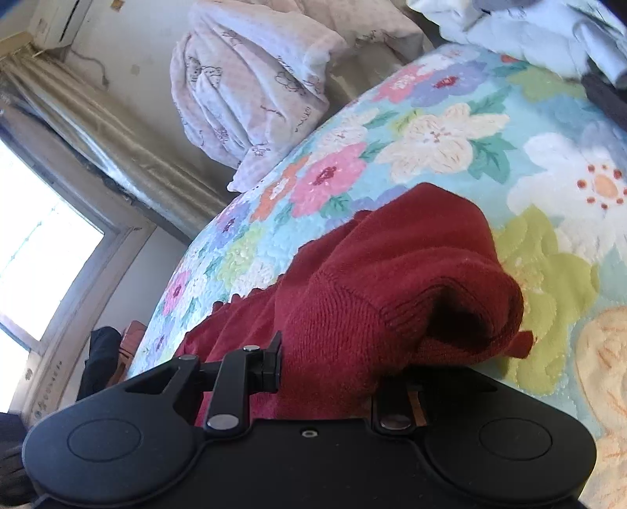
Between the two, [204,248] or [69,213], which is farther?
[69,213]

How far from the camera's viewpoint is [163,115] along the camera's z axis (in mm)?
1235

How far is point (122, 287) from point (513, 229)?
135.7 cm

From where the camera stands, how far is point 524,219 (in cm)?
15.3

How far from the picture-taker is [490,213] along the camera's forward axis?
0.179 m

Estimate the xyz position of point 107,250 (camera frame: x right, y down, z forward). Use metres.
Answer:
(-0.947, -0.106, 1.135)

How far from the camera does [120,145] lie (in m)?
1.064

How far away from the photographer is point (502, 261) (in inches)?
6.04

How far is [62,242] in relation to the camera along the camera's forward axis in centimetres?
102.5

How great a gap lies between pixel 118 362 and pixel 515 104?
1.065m

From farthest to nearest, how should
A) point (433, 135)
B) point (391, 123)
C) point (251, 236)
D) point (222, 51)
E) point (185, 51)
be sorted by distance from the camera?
point (185, 51) → point (222, 51) → point (251, 236) → point (391, 123) → point (433, 135)

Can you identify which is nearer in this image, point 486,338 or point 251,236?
point 486,338

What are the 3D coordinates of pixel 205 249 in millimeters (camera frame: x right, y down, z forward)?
(-286, -64, 766)

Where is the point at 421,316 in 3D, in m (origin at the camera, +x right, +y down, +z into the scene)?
(0.029, 0.011, 0.071)

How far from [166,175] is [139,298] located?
1.904 ft

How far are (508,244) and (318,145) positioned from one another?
49.8cm

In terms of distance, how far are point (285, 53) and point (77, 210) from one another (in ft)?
3.998

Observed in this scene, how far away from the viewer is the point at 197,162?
139.9 centimetres

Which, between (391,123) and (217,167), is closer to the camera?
(391,123)

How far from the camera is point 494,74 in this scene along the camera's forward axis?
0.866ft

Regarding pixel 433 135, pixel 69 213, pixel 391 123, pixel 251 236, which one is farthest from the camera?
pixel 69 213

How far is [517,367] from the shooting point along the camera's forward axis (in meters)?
0.114

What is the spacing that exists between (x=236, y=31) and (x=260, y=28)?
10.6 cm
